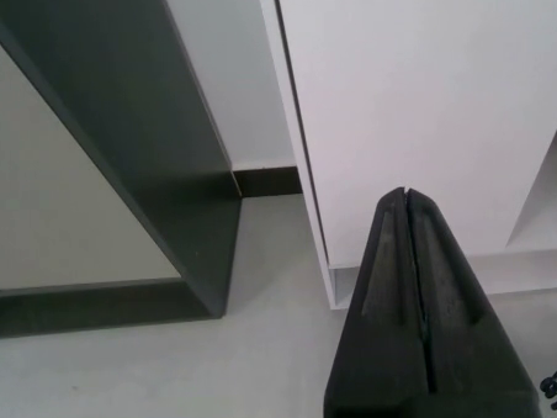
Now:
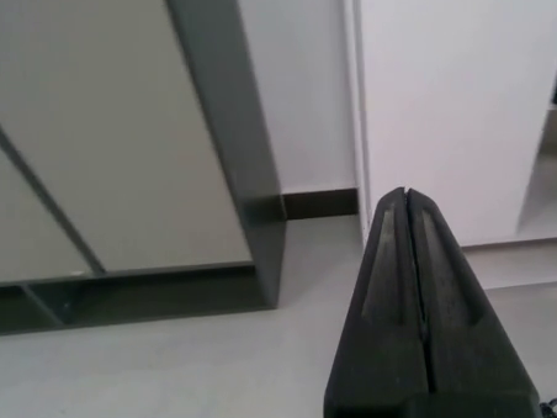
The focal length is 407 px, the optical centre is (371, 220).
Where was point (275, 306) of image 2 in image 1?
[222, 312]
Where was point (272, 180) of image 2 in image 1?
[219, 155]
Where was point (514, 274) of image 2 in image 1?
[502, 279]
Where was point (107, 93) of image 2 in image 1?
out of view
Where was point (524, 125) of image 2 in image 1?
[529, 130]
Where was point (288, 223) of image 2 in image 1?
[244, 202]
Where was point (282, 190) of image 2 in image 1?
[232, 166]
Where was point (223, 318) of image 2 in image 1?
[163, 324]
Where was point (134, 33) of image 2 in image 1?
out of view
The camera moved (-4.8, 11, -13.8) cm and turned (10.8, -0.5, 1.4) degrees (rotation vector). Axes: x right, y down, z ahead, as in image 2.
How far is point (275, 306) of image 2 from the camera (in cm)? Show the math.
Same point in image 1: (222, 312)
Lens distortion: small
Corrected for the turn = (222, 312) rotated by (-10.8, 0.5, -1.4) degrees = (220, 401)
Parallax in y = 401 − 306 = 95 px
Pixels from centre = 401 − 220 = 181 px
Depth = (focal length × move down − pixels from centre × move ahead) / parallax = (407 × 11 − 181 × (-13.8)) / 95 = (4477 − (-2497.8)) / 95 = 6974.8 / 95 = 73.4 cm
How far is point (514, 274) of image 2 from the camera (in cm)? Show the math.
Same point in image 1: (502, 279)
Lens distortion: small
Corrected for the turn = (502, 279) rotated by (-10.8, 0.5, -1.4) degrees = (515, 357)
Parallax in y = 357 − 274 = 83 px
Pixels from centre = 357 − 220 = 137 px
Depth = (focal length × move down − pixels from centre × move ahead) / parallax = (407 × 11 − 137 × (-13.8)) / 83 = (4477 − (-1890.6)) / 83 = 6367.6 / 83 = 76.7 cm
